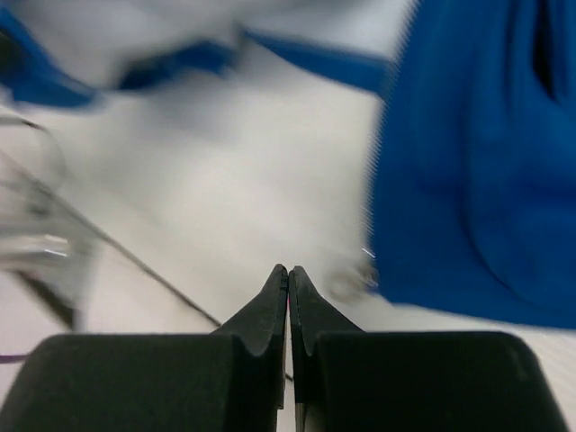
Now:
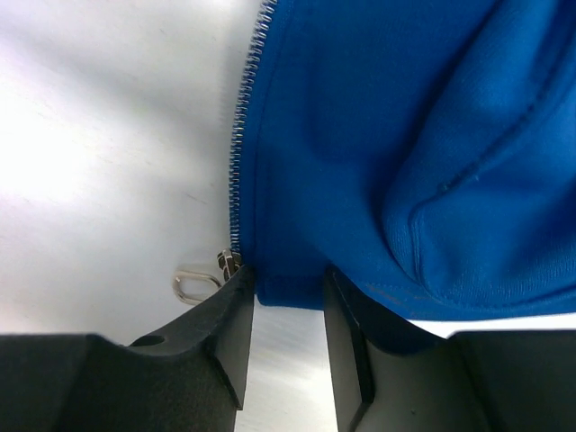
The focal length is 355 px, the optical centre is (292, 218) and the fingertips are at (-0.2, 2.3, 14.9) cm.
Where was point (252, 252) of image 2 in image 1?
[380, 264]
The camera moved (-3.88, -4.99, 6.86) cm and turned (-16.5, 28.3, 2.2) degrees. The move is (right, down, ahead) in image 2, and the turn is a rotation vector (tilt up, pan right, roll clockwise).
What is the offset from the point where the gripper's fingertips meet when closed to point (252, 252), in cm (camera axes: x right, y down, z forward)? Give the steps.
In image 1: (380, 264)
Lens distortion: small
Without the rotation = (380, 264) rotated by (16.5, -28.3, -2.2) degrees = (199, 159)
Disparity in y = 159 - 252 = -93 px
Pixels from centre = 159 - 218 = -59 px
Depth = (focal length * move down - pixels from centre * move ahead) / disparity = (355 * (-4.99) - (-59) * 6.86) / (-93) = (-1771.45 - (-404.74)) / (-93) = -1366.71 / (-93) = 14.7 cm
Right of the camera = (x - centre x) * depth / focal length = (252 - 292) * 14.7 / 355 = -1.7 cm
Down from the camera = (y - centre y) * depth / focal length = (252 - 218) * 14.7 / 355 = 1.4 cm
From the fingertips = (right, down, depth) - fingertips = (-1.7, 1.4, 14.7) - (-0.2, 2.3, 14.9) = (-1.5, -0.9, -0.2) cm
Between the fingers? maybe
